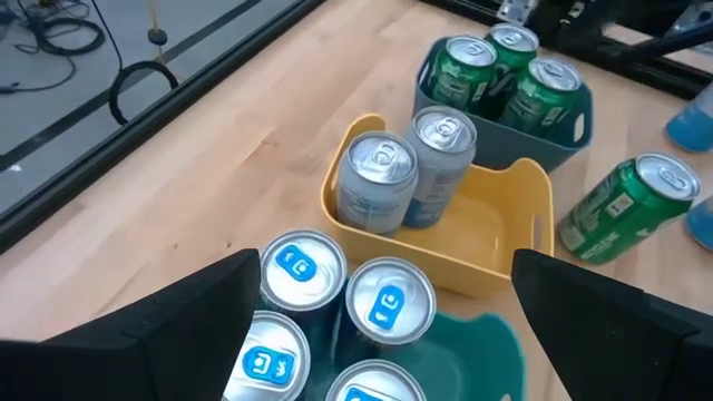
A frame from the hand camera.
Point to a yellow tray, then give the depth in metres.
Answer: [489, 251], 0.387 meters
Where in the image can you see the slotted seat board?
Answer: Not in the image.
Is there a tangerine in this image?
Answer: No.
